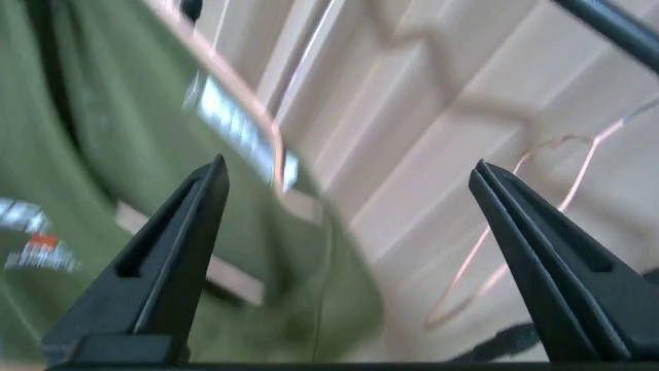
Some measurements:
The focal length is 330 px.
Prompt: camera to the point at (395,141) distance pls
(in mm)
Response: 584

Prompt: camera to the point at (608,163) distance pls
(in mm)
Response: 442

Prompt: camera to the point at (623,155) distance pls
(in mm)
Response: 429

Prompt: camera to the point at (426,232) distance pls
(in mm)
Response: 645

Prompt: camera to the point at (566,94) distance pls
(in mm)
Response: 429

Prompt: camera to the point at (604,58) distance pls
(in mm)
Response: 393

